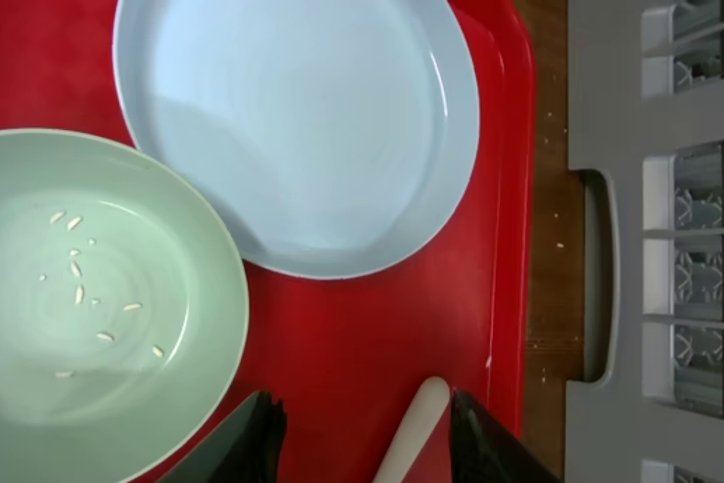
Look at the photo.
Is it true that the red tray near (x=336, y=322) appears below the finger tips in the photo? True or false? False.
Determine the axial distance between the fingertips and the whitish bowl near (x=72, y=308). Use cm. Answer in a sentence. Looking down the gripper's axis, the fingertips are behind the whitish bowl near (x=72, y=308) by 8.4 cm.
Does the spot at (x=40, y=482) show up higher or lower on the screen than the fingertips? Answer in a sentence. The spot at (x=40, y=482) is lower in the picture.
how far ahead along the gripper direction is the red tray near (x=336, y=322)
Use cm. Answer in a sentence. The forward offset of the red tray near (x=336, y=322) from the gripper's fingertips along the tool axis is 12.9 cm.
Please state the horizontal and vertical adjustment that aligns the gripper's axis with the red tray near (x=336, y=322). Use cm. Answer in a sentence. To line the gripper up with the red tray near (x=336, y=322) in its own frame, it should move 1.5 cm to the left and 6.7 cm down.
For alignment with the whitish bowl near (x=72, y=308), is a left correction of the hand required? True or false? True
